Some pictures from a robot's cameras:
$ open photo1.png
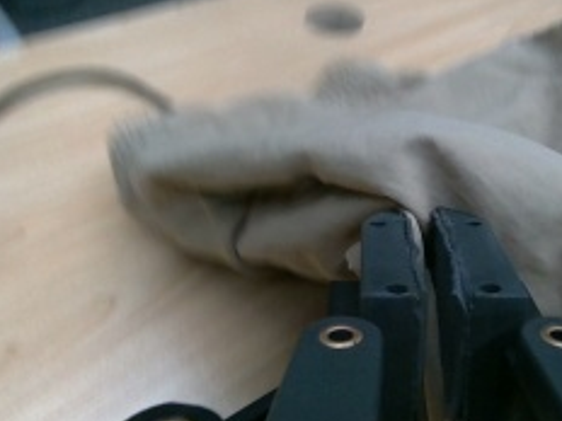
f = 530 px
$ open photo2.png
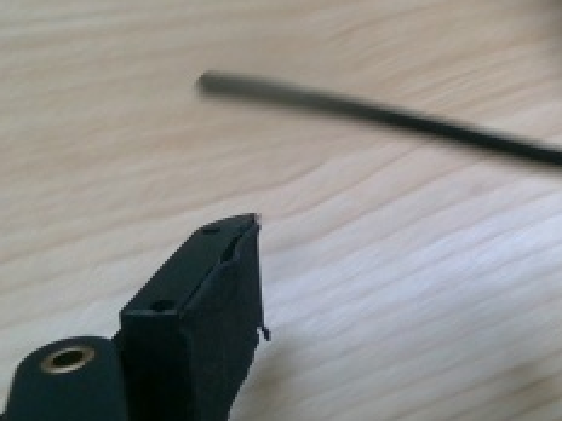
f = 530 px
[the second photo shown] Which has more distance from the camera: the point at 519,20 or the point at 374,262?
The point at 519,20 sits farther back.
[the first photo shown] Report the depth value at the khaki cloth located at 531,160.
It's about 4.3 inches away.
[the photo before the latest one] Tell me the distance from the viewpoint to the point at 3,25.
It's roughly 63.6 inches from the lens.
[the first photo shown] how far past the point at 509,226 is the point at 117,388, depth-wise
The point at 117,388 is 4.8 inches farther back.
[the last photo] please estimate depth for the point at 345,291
Estimated at 4.7 inches.
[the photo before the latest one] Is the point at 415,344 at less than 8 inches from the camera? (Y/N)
Y
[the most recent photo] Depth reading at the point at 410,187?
5.2 inches.
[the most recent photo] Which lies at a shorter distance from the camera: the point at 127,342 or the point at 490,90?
I'd say the point at 127,342.
